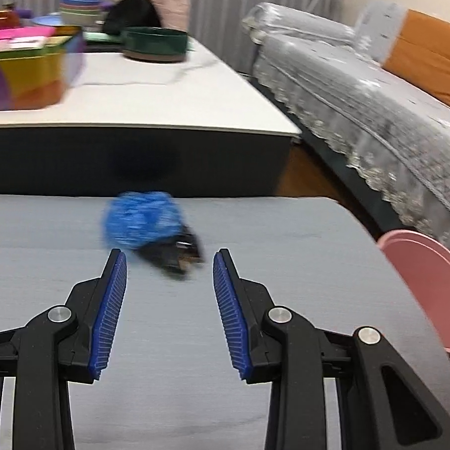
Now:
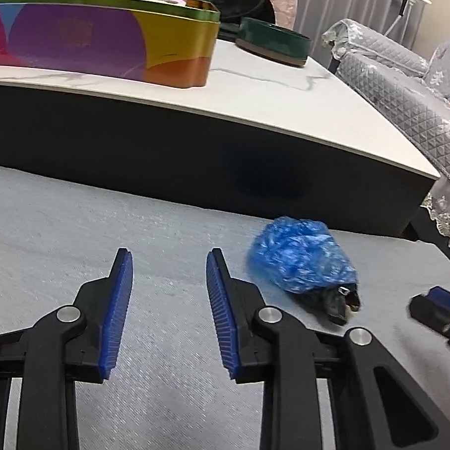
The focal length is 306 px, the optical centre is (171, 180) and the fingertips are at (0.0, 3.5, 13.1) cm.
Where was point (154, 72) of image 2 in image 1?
[20, 100]
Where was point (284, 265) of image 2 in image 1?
[124, 228]
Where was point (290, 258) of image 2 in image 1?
[129, 222]
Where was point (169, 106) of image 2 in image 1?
[30, 125]
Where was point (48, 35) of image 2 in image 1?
out of view
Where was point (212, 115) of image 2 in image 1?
[65, 125]
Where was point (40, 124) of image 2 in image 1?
out of view
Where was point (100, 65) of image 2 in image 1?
out of view
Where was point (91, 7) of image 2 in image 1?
out of view
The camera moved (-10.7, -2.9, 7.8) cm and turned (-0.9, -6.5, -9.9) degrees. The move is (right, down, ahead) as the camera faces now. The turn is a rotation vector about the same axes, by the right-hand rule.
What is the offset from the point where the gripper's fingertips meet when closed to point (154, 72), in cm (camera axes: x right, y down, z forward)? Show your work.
Same point in image 1: (20, 100)
Lens distortion: too large to triangulate
Depth by eye: about 25.8 cm
Right of the camera: about -1.5 cm
Down from the camera: about -9.6 cm
From the fingertips = (right, down, depth) - fingertips = (-1.5, -9.6, 25.8) - (0.0, 3.5, 13.1) = (-1.5, -13.1, 12.7) cm
If I closed now, would that point be between the fingertips? no
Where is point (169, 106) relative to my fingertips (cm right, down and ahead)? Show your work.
Same point in image 1: (30, 125)
Lens distortion: too large to triangulate
Depth by eye: about 23.8 cm
Right of the camera: about -0.1 cm
Down from the camera: about -5.9 cm
From the fingertips = (right, down, depth) - fingertips = (-0.1, -5.9, 23.8) - (0.0, 3.5, 13.1) = (-0.1, -9.4, 10.7) cm
If I closed now, would that point be between the fingertips? no
